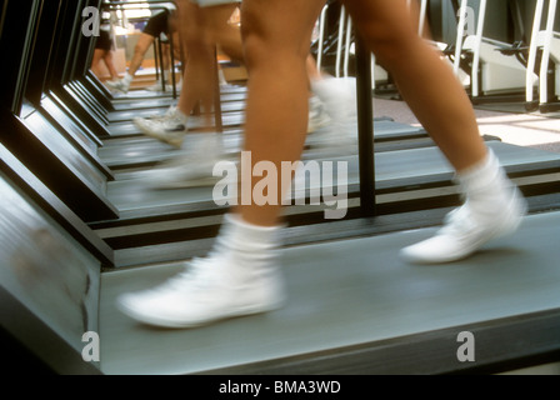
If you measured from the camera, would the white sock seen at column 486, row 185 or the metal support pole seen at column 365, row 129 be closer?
The white sock
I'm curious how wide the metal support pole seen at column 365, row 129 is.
0.1 feet
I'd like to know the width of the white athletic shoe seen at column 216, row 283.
0.3 feet
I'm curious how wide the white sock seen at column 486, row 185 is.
0.3 feet
